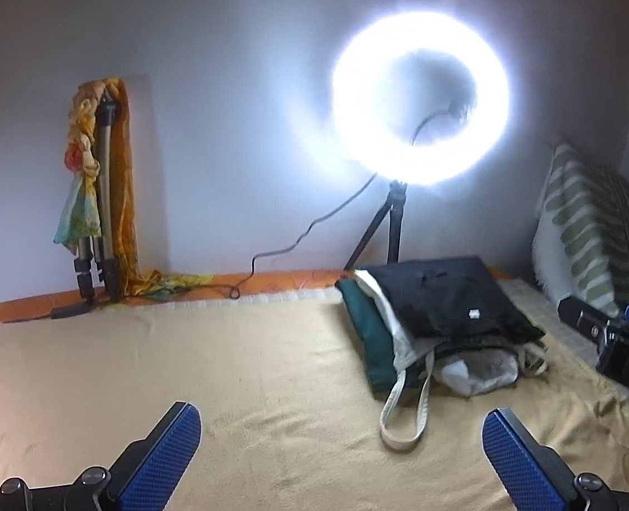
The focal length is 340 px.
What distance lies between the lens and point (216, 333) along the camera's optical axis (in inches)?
16.63

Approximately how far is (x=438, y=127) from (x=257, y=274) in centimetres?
39.6

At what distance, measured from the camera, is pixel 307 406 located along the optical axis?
32.8 centimetres

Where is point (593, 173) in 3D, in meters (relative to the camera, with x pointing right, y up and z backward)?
(0.748, 0.260, -0.681)

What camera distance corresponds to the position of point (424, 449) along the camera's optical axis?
28.6 cm

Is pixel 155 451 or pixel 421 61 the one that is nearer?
pixel 155 451

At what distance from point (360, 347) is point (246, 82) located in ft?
1.344

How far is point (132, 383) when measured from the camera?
0.321 metres

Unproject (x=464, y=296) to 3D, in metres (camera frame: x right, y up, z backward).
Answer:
(0.205, -0.052, -0.430)

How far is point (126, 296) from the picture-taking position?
46.8 centimetres

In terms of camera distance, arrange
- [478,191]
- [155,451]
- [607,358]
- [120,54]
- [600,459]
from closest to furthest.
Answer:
[155,451] → [607,358] → [600,459] → [120,54] → [478,191]

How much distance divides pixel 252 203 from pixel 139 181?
0.607 feet

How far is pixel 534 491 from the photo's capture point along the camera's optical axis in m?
0.058

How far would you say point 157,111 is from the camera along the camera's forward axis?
42.4 centimetres

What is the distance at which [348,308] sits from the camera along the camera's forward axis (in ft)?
1.498

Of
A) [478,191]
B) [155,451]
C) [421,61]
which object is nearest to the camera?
[155,451]

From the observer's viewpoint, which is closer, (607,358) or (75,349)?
(607,358)

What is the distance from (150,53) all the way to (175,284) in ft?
1.187

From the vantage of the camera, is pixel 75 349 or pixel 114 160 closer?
pixel 75 349

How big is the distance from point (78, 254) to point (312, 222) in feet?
1.265

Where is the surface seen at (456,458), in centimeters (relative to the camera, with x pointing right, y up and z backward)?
(14.2, -20.0, -27.5)

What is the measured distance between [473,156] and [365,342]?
1.122 ft

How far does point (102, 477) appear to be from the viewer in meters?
0.059
